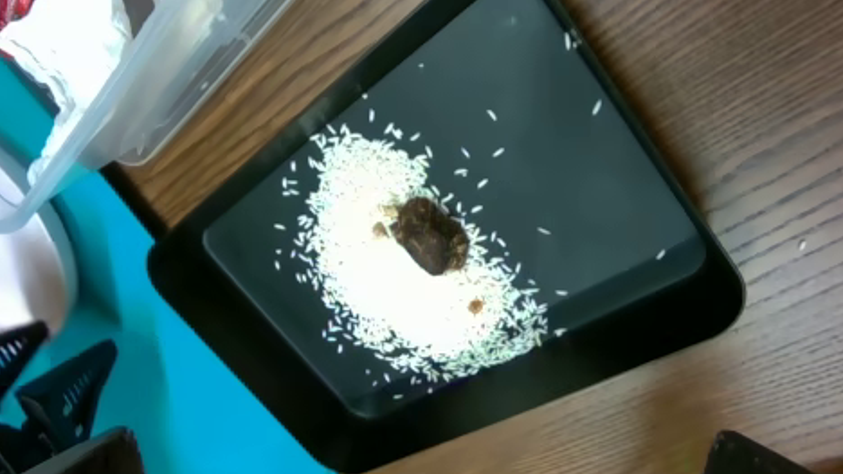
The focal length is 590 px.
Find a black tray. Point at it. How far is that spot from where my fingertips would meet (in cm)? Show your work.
Where the fingertips would meet: pixel (418, 461), depth ≈ 9.5 cm
Black tray: pixel (642, 193), depth ≈ 27.4 cm
Forward = object depth − fingertip depth = 27.4 − 9.5 = 17.9 cm
Right of the fingertips ≈ 10.4 cm
Down from the fingertips ≈ -6.0 cm
Total distance = √(forward² + right² + down²) = √(17.9² + 10.4² + (-6.0)²) = 21.6 cm
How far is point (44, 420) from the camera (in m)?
0.335
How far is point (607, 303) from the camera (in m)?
0.305
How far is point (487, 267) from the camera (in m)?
0.314
